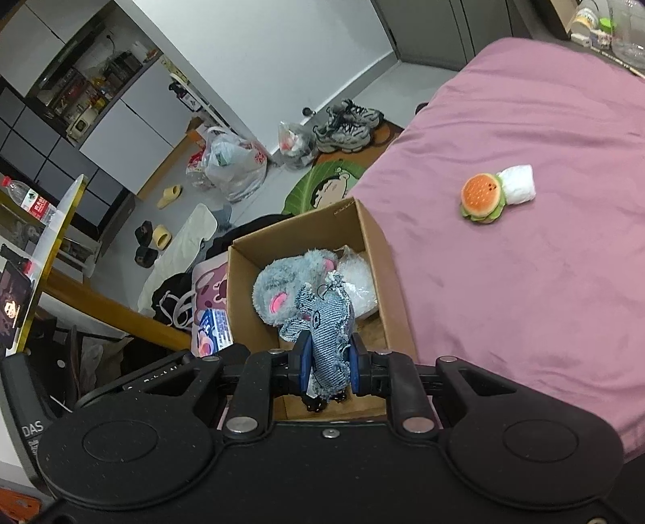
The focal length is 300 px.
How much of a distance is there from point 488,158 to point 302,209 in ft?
2.709

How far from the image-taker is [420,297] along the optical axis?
301 millimetres

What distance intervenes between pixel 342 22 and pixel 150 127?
1494 mm

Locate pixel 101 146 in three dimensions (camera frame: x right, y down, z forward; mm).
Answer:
(-1589, -822, 1508)

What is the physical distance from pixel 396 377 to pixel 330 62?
1418 mm

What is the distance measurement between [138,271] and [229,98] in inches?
45.03

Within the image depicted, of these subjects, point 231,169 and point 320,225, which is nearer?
point 320,225

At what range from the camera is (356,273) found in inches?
11.12

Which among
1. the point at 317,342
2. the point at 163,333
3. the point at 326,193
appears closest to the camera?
the point at 317,342

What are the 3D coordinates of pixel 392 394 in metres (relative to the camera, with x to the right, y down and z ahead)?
(0.016, 0.033, 0.072)

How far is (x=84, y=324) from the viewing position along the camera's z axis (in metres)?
0.969

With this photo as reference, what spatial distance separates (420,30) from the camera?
102.1 centimetres

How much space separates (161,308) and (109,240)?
1.723m

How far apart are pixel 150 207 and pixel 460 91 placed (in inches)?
80.27

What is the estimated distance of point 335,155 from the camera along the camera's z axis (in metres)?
1.137

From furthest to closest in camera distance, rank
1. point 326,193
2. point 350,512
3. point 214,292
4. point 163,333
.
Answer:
1. point 326,193
2. point 214,292
3. point 163,333
4. point 350,512

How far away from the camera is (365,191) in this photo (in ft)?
1.270

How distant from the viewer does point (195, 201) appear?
1492 mm

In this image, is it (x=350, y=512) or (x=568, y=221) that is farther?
(x=568, y=221)

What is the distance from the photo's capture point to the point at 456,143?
352 mm

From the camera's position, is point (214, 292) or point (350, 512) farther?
point (214, 292)

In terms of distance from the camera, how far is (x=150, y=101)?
157.7cm

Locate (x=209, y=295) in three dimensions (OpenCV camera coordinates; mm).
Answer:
(-405, 100, 945)
